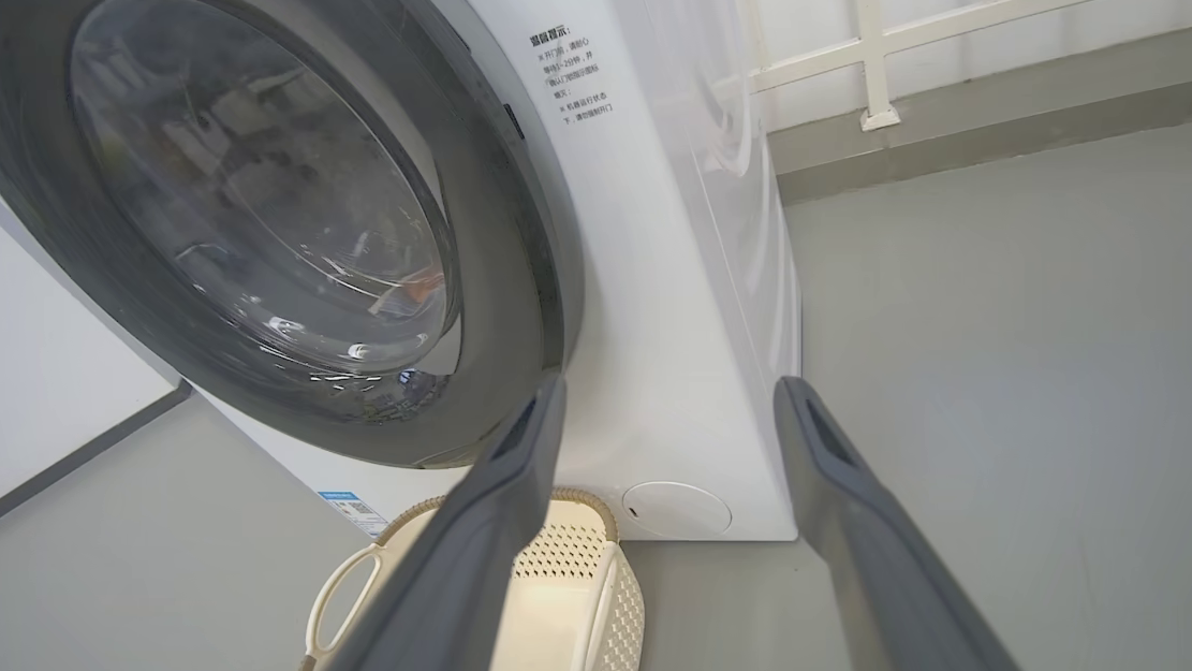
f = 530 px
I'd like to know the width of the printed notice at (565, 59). Approx. 31mm
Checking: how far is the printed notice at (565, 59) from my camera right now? Approx. 258mm
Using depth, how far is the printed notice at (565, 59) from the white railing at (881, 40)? Approx. 857mm
